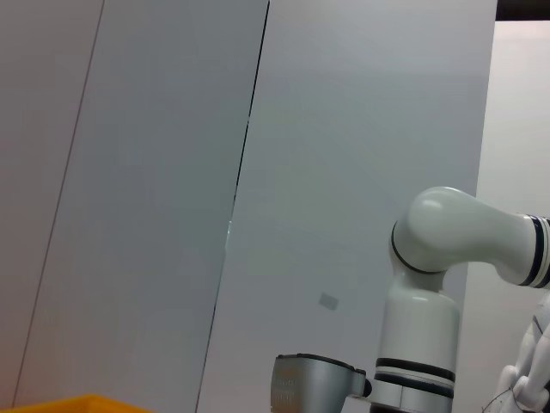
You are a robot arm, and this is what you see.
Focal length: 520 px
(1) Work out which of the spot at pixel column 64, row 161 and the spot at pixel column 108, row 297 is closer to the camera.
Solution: the spot at pixel column 64, row 161
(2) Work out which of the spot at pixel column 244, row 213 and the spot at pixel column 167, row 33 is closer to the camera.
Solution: the spot at pixel column 167, row 33
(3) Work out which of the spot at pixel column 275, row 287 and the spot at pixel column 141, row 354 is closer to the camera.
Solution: the spot at pixel column 141, row 354
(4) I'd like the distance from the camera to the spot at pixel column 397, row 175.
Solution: approximately 84.8 cm
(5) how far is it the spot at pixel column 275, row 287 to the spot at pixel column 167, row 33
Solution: approximately 43.1 cm
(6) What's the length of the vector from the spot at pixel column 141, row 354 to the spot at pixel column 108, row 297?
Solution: approximately 12.0 cm
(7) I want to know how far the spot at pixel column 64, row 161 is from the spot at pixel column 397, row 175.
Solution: approximately 51.4 cm
